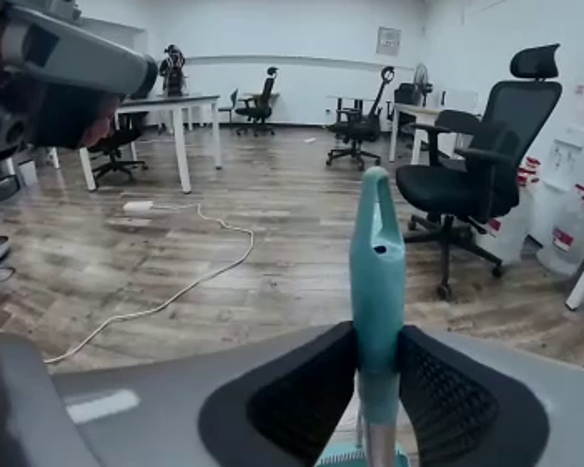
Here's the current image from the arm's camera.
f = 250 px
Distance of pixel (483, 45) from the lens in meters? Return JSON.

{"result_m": 1.83}

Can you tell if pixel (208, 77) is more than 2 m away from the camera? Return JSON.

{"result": true}

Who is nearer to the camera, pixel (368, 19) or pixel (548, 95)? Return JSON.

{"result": "pixel (548, 95)"}

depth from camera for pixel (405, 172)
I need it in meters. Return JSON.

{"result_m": 1.15}

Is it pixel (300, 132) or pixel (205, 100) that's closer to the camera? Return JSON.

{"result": "pixel (205, 100)"}

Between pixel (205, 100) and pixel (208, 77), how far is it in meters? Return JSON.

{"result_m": 3.40}

